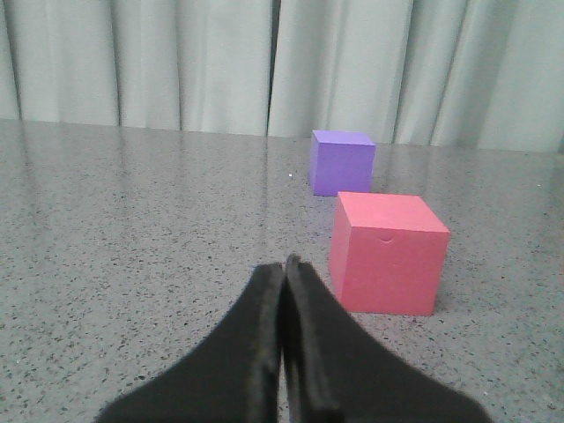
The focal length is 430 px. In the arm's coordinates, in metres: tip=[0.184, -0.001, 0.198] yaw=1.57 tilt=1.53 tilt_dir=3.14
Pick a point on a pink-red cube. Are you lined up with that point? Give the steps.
Pink-red cube: pixel (390, 240)
Spot straight below the gripper: below the picture
Error right in the picture ~ 0.072 m
Error up in the picture ~ 0.136 m
Picture right, in the arm's axes = (cos(yaw), sin(yaw)) = (cos(1.57), sin(1.57)) = (0.001, 1.000)
Picture up, in the arm's axes = (-sin(yaw), cos(yaw)) = (-1.000, 0.001)
Move = error right * picture right + error up * picture up = 0.072 * (0.001, 1.000) + 0.136 * (-1.000, 0.001) = (-0.136, 0.072) m
New position = tip + move = (0.184, -0.001) + (-0.136, 0.072) = (0.048, 0.071) m
Length of the move = sqrt((-0.136)**2 + 0.072**2) = 0.154 m
Lined up (within 0.02 m)? 0.154 >= 0.02, so no
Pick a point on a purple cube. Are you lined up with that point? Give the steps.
Purple cube: pixel (341, 156)
Spot straight below the gripper: below the picture
Error right in the picture ~ 0.073 m
Error up in the picture ~ 0.342 m
Picture right, in the arm's axes = (cos(yaw), sin(yaw)) = (cos(1.57), sin(1.57)) = (0.001, 1.000)
Picture up, in the arm's axes = (-sin(yaw), cos(yaw)) = (-1.000, 0.001)
Move = error right * picture right + error up * picture up = 0.073 * (0.001, 1.000) + 0.342 * (-1.000, 0.001) = (-0.342, 0.073) m
New position = tip + move = (0.184, -0.001) + (-0.342, 0.073) = (-0.158, 0.072) m
Length of the move = sqrt((-0.342)**2 + 0.073**2) = 0.350 m
Lined up (within 0.02 m)? 0.350 >= 0.02, so no
